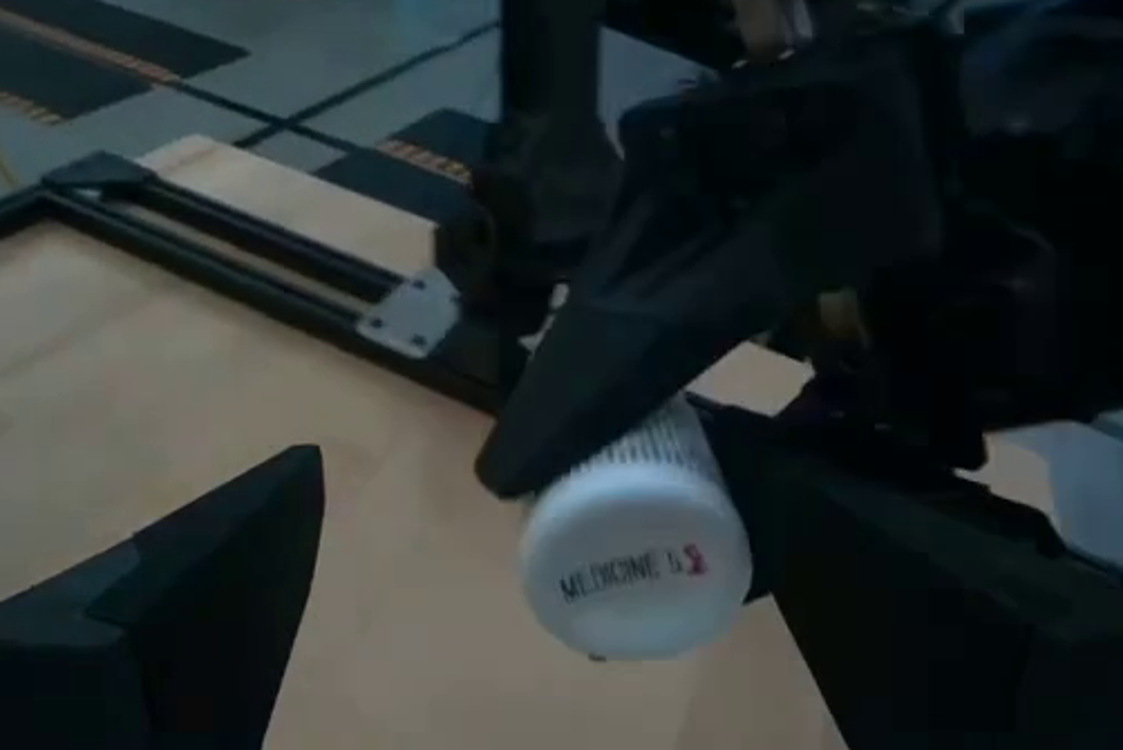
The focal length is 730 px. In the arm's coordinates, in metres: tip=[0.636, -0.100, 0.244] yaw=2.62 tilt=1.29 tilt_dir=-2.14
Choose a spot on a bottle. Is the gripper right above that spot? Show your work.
Bottle: pixel (634, 551)
Where the gripper would land: (536, 479)
Offset right in the image ≈ 0.016 m
Offset up in the image ≈ -0.007 m
Image right, in the arm's axes = (cos(yaw), sin(yaw)) = (cos(2.62), sin(2.62)) = (-0.867, 0.498)
Image up, in the arm's axes = (-sin(yaw), cos(yaw)) = (-0.498, -0.867)
Move = offset right * image right + offset up * image up = 0.016 * (-0.867, 0.498) + (-0.007) * (-0.498, -0.867) = (-0.010, 0.014) m
New position = tip + move = (0.636, -0.100) + (-0.010, 0.014) = (0.626, -0.086) m
Length of the move = sqrt((-0.010)^2 + 0.014^2) = 0.017 m
Lined up (within 0.02 m)? 0.017 < 0.02, so yes
